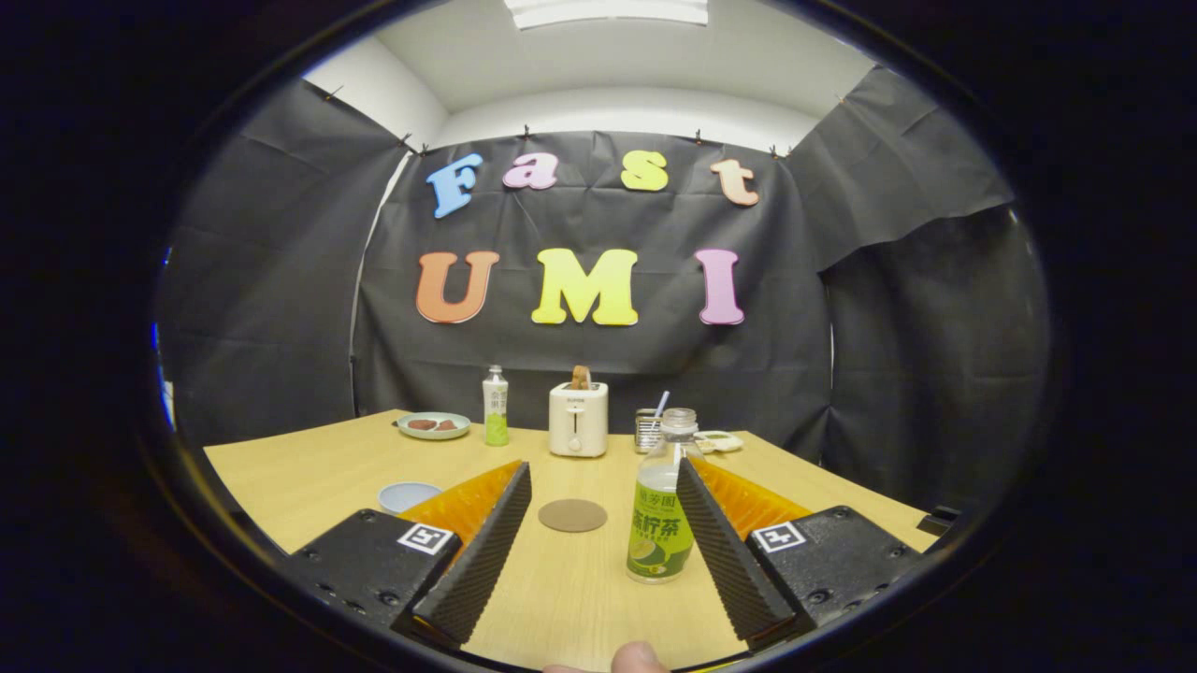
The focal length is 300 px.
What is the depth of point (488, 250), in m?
0.963
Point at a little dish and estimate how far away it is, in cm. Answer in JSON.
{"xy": [719, 440], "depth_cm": 61.5}
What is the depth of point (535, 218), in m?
0.964
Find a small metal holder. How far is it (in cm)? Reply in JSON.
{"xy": [647, 430], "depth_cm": 62.4}
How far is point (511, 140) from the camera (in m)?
1.016
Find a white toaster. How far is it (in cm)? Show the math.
Pixel: (577, 419)
Edges: (549, 419), (607, 419)
Size in pixels = 607 - 549 = 58 px
True size: about 11.9 cm
Distance = focal length * true size / size in pixels = 300 * 11.9 / 58 = 61.6 cm
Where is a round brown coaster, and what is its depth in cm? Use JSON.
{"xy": [573, 515], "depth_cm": 32.5}
